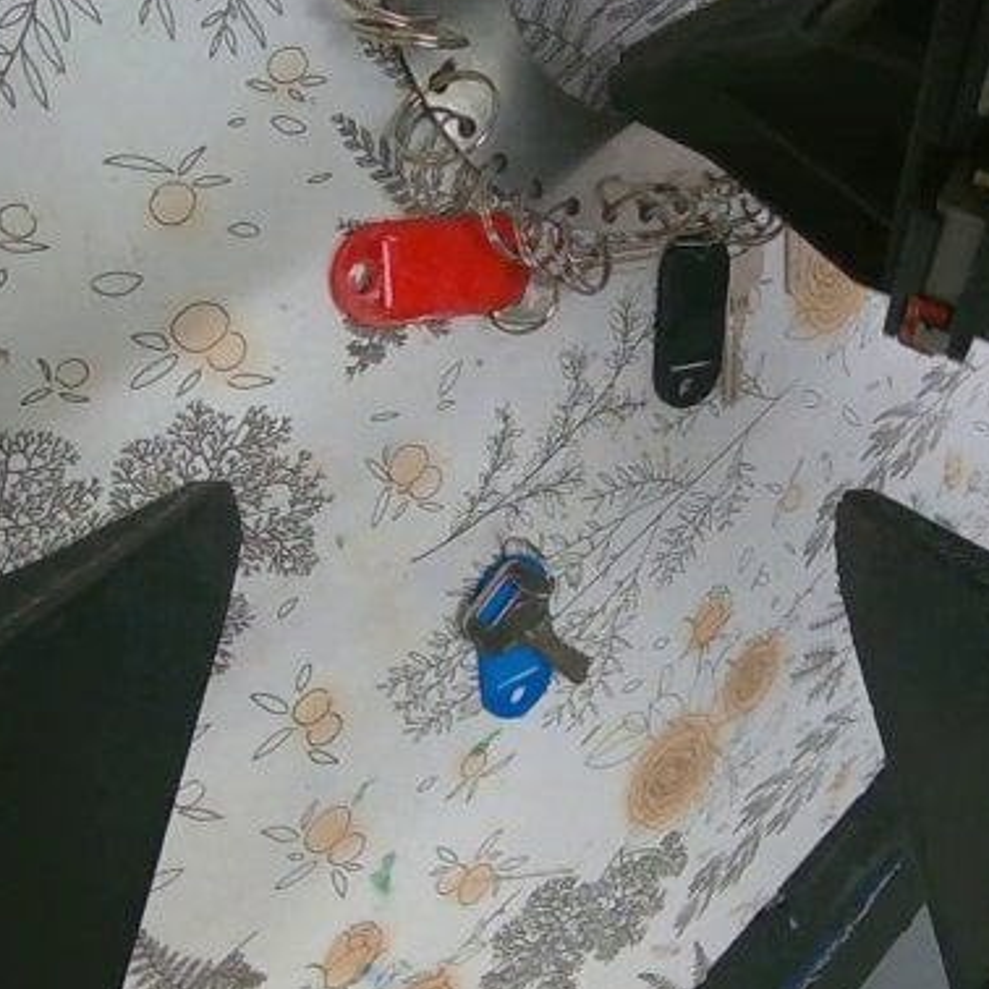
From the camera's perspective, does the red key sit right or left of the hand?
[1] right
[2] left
2
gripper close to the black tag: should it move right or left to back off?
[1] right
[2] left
2
